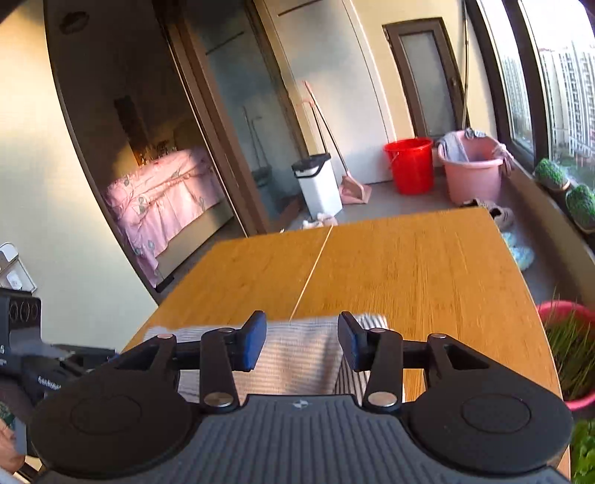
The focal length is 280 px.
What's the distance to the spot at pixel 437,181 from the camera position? 5.8 feet
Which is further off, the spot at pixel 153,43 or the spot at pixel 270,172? The spot at pixel 153,43
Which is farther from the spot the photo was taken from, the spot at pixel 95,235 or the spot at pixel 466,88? The spot at pixel 466,88
